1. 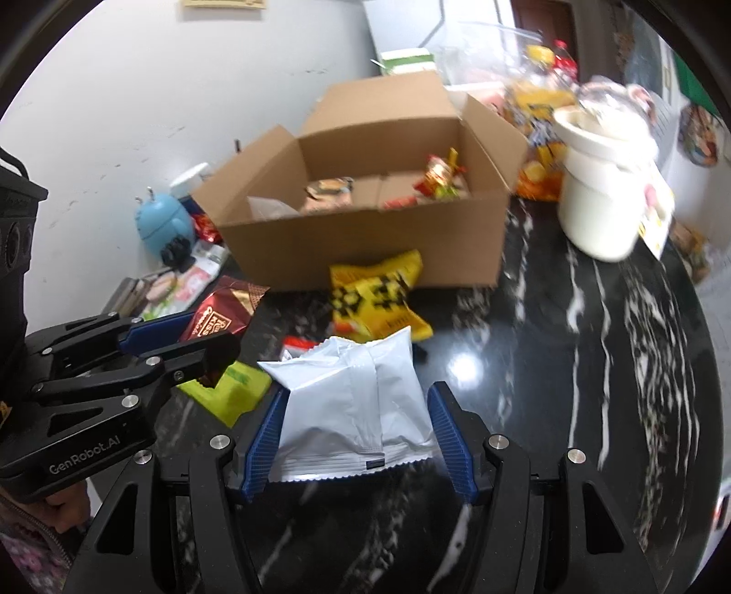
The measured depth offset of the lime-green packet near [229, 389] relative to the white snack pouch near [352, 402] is 0.10 meters.
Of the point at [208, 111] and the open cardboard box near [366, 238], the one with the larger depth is the point at [208, 111].
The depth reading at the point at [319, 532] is 0.13 meters.
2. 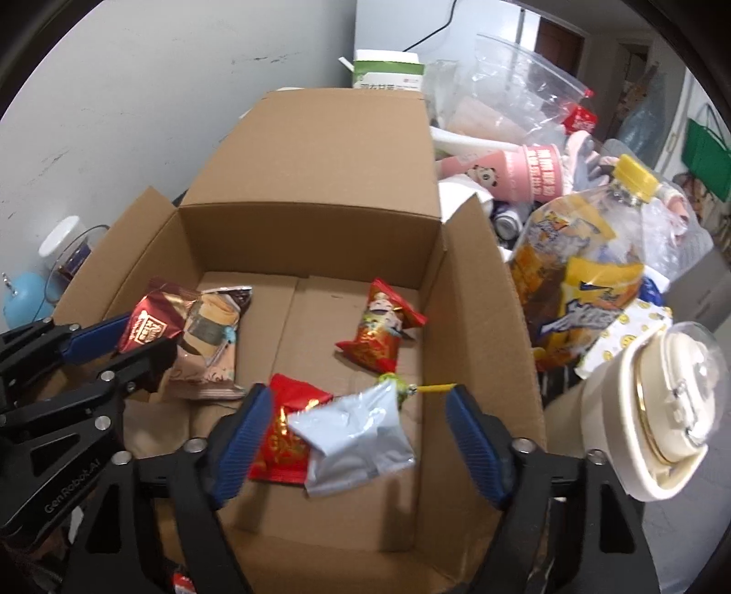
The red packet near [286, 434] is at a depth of 0.16 meters.
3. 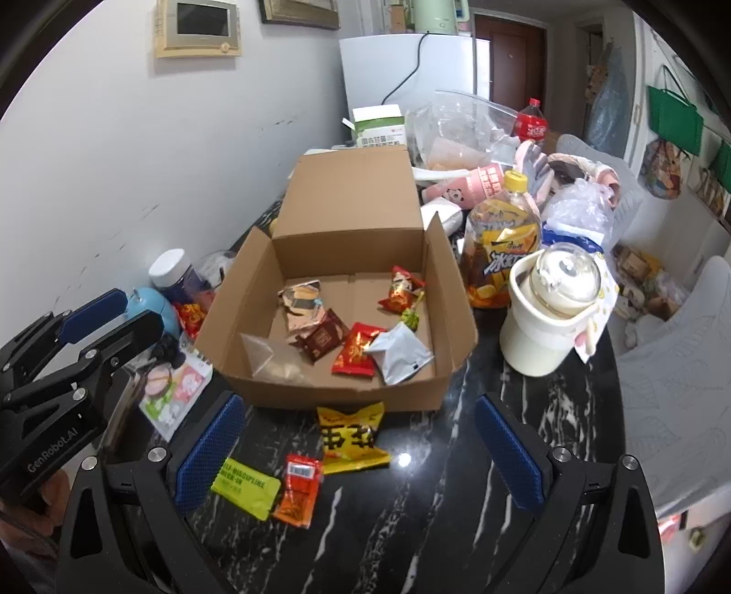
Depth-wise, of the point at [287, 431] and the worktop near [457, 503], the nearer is the worktop near [457, 503].
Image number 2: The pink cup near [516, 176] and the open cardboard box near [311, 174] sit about 0.25 meters from each other.
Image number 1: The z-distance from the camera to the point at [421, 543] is 0.12 meters.
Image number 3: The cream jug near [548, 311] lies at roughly 0.23 meters from the camera.
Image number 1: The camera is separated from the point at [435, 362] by 0.19 meters.
